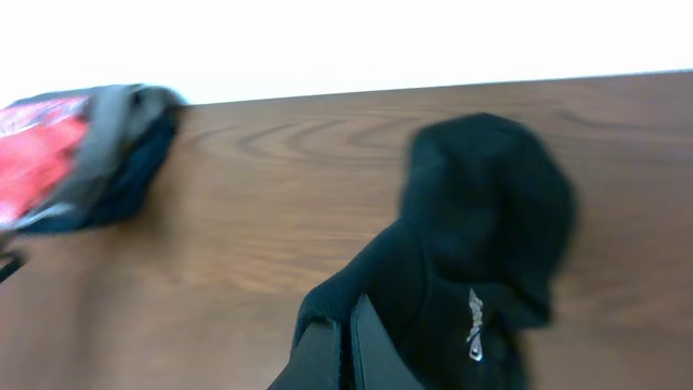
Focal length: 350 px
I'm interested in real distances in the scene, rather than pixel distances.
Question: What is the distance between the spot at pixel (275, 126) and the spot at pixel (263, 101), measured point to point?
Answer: 7.4 cm

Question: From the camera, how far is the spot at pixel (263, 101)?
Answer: 65.4 cm

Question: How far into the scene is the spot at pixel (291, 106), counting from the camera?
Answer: 62.8 cm

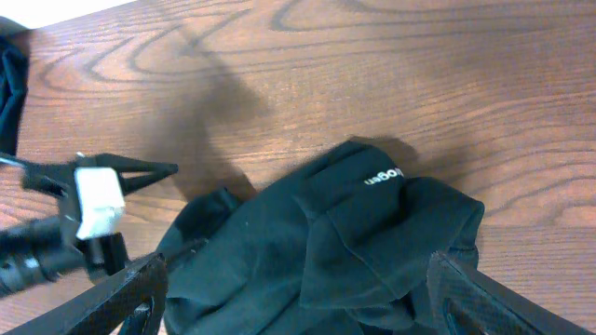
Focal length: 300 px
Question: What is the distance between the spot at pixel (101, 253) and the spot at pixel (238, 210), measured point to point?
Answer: 13.4 cm

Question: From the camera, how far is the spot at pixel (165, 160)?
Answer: 42.2 cm

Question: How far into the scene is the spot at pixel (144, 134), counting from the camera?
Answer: 43.9 cm

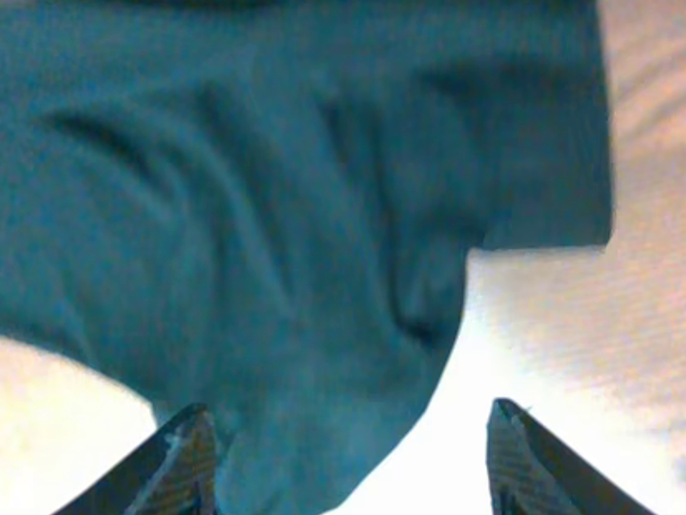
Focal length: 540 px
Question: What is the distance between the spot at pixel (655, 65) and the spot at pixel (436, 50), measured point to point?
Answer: 12.0 cm

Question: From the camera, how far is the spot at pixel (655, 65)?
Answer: 28.9 cm

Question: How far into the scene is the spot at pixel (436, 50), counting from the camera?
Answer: 31.4 cm

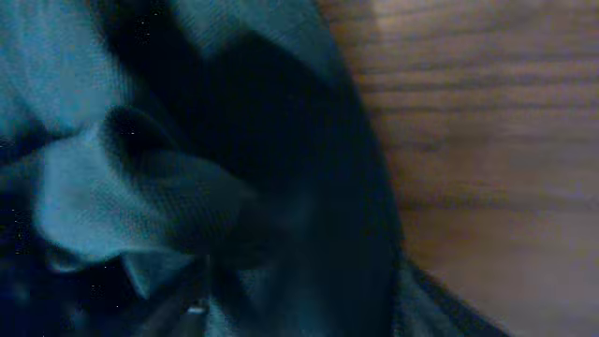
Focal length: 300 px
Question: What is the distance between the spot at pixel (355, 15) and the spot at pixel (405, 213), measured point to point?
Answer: 6.0 cm

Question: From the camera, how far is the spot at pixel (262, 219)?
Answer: 9.0 cm

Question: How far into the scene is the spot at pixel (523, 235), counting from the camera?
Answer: 8.1 cm

